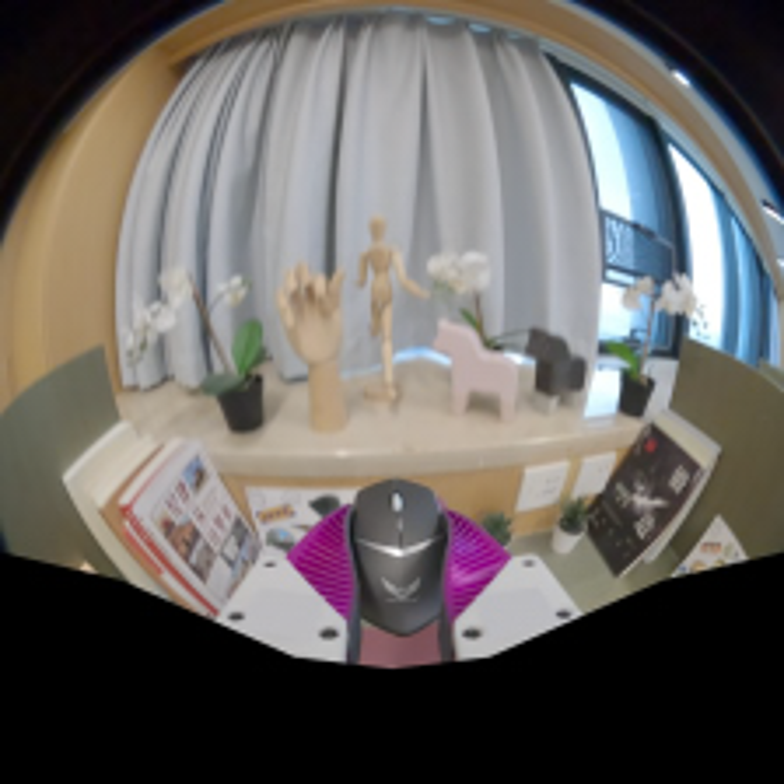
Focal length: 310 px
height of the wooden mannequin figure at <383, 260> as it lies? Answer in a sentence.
It's 12.2 inches tall.
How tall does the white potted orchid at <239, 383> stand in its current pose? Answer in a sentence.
I'd say 10.2 inches.
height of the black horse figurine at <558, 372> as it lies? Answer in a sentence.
It stands 5.4 inches high.
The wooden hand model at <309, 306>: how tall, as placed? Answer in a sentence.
I'd say 9.0 inches.
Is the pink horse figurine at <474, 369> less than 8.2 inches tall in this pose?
yes
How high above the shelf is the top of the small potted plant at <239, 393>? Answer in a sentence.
It reaches 6.0 inches.
